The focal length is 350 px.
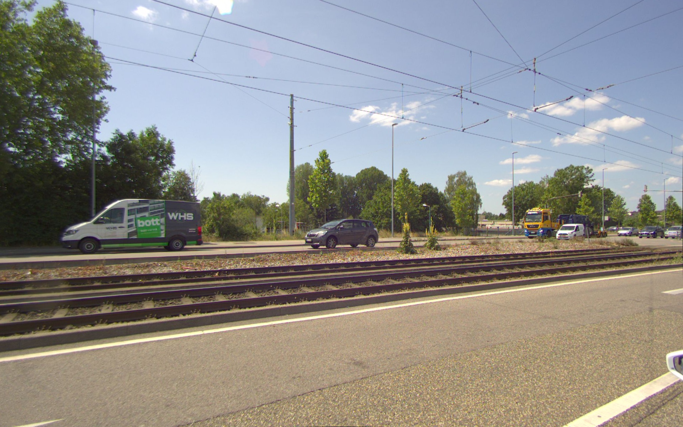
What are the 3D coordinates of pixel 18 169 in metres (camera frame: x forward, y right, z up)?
(19.02, -17.70, 2.43)

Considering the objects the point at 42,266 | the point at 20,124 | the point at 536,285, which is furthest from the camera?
the point at 20,124

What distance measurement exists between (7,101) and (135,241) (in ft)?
31.3

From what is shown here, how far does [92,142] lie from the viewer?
71.5ft

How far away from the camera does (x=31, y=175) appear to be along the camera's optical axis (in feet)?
64.8

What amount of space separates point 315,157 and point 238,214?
383 inches

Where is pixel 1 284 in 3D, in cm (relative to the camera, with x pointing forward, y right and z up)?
(815, -797, -154)

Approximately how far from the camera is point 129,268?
10.4 metres

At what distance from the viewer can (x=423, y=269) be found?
1089 cm

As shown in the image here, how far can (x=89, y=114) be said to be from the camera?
22478 millimetres

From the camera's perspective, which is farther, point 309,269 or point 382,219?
point 382,219

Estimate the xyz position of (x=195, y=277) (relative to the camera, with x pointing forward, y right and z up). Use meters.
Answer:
(8.91, -3.77, -1.50)

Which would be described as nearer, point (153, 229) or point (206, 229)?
point (153, 229)

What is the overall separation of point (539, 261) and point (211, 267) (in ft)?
40.5

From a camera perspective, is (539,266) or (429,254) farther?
(429,254)

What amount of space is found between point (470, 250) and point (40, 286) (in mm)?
17454

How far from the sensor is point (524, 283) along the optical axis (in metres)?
8.06

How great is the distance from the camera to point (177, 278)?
342 inches

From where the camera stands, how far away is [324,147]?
112ft

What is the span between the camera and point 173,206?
18.0 metres

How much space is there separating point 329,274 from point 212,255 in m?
4.94

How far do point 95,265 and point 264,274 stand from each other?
4958mm

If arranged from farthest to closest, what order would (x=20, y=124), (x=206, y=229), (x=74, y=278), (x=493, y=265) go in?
(x=20, y=124) > (x=206, y=229) > (x=493, y=265) > (x=74, y=278)
